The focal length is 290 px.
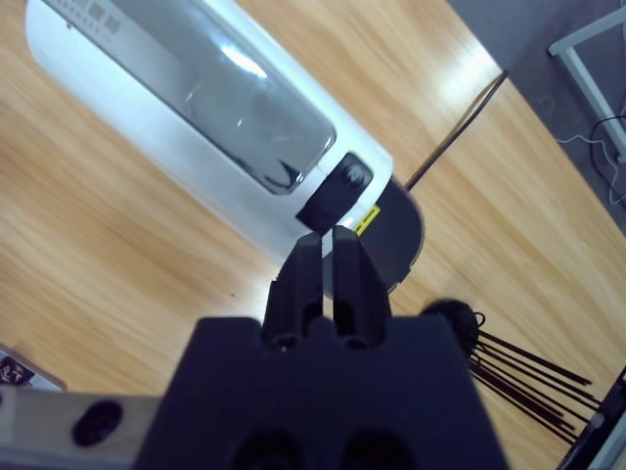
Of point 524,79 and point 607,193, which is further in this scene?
point 607,193

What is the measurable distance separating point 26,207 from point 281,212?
1.080ft

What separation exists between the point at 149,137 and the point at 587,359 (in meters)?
0.736

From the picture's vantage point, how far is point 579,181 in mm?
478

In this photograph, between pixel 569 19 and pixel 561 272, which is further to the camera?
pixel 569 19

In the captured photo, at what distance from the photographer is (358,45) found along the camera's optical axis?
0.374m

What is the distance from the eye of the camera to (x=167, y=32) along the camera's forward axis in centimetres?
13.3

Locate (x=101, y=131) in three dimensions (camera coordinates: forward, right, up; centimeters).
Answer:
(31.5, -24.1, 12.9)

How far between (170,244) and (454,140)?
0.402 metres

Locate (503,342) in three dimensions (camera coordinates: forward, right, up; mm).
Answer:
(462, 291, -148)

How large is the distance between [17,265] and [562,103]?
198.8cm

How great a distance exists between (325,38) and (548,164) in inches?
15.41

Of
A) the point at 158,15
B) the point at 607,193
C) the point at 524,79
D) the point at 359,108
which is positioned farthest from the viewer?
the point at 607,193

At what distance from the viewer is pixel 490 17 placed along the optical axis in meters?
1.249

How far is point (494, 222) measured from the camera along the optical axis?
445mm

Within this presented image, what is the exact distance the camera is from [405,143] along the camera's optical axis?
1.311 feet

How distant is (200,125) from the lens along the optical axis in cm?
14.2

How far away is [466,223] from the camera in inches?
17.08

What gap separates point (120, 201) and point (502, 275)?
53.7 centimetres

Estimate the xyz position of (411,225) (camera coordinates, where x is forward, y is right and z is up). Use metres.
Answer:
(0.227, 0.070, 0.018)

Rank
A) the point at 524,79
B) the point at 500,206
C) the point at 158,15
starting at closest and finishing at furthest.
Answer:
the point at 158,15
the point at 500,206
the point at 524,79

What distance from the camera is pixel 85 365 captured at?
33.0cm

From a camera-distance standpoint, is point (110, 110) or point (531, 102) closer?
point (110, 110)
